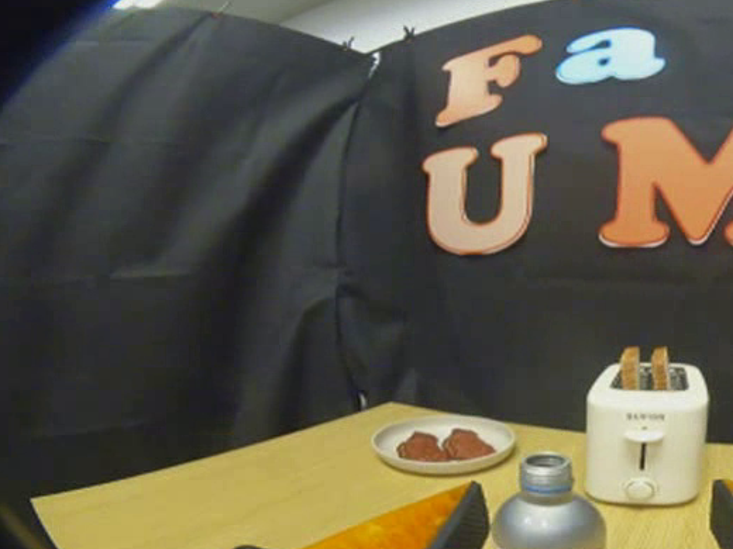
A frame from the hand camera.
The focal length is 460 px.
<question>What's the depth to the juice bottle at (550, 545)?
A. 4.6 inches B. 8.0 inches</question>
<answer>B</answer>
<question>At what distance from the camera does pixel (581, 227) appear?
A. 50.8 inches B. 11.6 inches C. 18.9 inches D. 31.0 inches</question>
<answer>D</answer>
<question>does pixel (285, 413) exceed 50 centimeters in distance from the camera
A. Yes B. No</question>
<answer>A</answer>
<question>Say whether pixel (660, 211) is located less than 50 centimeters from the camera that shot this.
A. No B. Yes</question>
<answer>A</answer>
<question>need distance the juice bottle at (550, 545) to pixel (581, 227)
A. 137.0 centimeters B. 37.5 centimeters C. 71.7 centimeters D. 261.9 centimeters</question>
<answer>C</answer>
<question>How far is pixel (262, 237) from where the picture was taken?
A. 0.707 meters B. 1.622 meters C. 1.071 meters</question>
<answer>C</answer>
